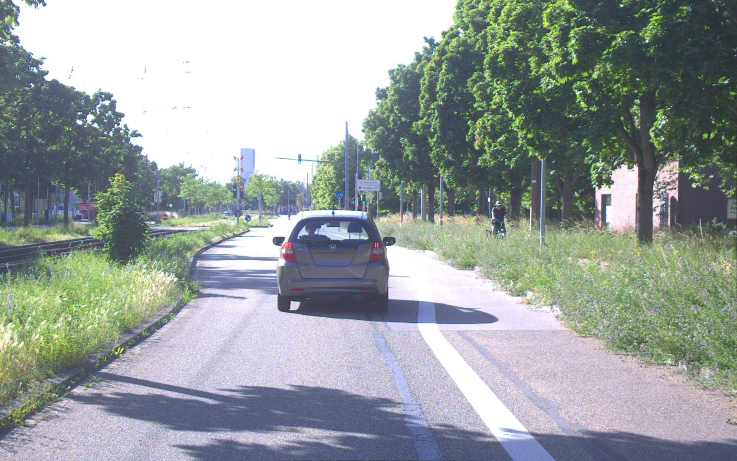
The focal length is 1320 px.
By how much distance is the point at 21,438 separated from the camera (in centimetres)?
858

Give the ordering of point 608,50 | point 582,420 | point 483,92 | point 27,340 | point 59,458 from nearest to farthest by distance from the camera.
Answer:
point 59,458 → point 582,420 → point 27,340 → point 608,50 → point 483,92

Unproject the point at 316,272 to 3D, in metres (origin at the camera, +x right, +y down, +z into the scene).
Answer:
(-0.70, 0.65, 18.57)

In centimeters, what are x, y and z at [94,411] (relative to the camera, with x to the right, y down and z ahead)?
(-201, 136, 972)

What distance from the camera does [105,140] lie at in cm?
7759

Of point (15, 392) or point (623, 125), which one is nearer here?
point (15, 392)

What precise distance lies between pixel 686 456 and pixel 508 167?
50470 millimetres

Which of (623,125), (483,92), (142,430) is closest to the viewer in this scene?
(142,430)

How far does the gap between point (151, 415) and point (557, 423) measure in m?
2.93

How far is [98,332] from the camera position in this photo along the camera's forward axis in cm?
1318

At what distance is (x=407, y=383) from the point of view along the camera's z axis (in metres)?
11.4

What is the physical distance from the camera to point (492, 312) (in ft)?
63.5

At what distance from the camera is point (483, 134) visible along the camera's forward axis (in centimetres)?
5880

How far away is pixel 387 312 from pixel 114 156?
61682 millimetres

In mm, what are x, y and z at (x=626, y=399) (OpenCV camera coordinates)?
(2092, 1387, 10579)

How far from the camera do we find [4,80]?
13535 mm

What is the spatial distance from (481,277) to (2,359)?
19329 millimetres

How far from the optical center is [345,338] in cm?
1542

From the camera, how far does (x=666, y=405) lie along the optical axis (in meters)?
10.2

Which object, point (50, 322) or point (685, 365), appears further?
point (50, 322)

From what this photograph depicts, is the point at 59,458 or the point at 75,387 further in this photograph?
the point at 75,387

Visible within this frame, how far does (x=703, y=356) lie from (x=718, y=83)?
12563mm

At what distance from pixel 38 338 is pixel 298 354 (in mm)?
3274
